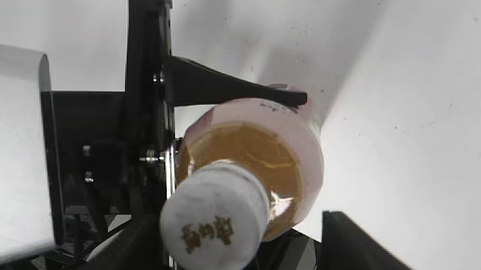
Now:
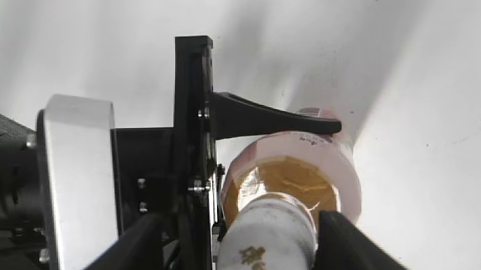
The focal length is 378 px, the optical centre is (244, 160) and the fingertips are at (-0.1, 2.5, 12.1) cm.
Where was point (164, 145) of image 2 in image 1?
[114, 110]
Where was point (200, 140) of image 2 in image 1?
[154, 107]
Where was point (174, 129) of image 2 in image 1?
[125, 93]
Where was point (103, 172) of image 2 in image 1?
[31, 130]
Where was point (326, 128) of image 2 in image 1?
[290, 99]
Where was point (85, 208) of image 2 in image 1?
[10, 171]
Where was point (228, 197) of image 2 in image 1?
[180, 166]
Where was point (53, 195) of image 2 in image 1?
out of view
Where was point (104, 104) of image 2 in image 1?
[36, 55]
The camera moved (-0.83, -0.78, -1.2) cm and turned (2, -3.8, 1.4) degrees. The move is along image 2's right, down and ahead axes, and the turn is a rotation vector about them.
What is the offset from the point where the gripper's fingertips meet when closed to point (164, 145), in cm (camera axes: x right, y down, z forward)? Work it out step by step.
In image 1: (114, 110)
Lens distortion: small
Without the rotation = (114, 110) rotated by (-2, 3.8, -1.4) degrees = (141, 127)
Parallax in x = 141 - 164 = -23 px
Pixels from centre = 141 - 244 = -103 px
Depth = (focal length · move right - pixels from centre · move ahead) / parallax = (378 · (-0.83) - (-103) · (-1.2)) / (-23) = (-313.74 - 123.6) / (-23) = -437.34 / (-23) = 19.0 cm
Right of the camera = (x - centre x) · depth / focal length = (164 - 244) · 19.0 / 378 = -4.0 cm
Down from the camera = (y - centre y) · depth / focal length = (145 - 160) · 19.0 / 378 = -0.8 cm
Offset = (right, down, depth) - fingertips = (-4.0, -0.8, 19.0) - (-0.1, 2.5, 12.1) = (-3.9, -3.3, 6.9) cm
Between the fingers? no
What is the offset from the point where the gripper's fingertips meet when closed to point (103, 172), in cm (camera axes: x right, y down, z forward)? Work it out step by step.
In image 1: (31, 130)
Lens distortion: small
Without the rotation = (31, 130) rotated by (-2, 3.8, -1.4) degrees = (63, 149)
Parallax in x = 63 - 103 = -40 px
Pixels from centre = 63 - 244 = -181 px
Depth = (focal length · move right - pixels from centre · move ahead) / parallax = (378 · (-0.83) - (-181) · (-1.2)) / (-40) = (-313.74 - 217.2) / (-40) = -530.94 / (-40) = 13.3 cm
Right of the camera = (x - centre x) · depth / focal length = (103 - 244) · 13.3 / 378 = -5.0 cm
Down from the camera = (y - centre y) · depth / focal length = (172 - 160) · 13.3 / 378 = 0.4 cm
Offset = (right, down, depth) - fingertips = (-5.0, 0.4, 13.3) - (-0.1, 2.5, 12.1) = (-4.9, -2.1, 1.2) cm
Between the fingers? no
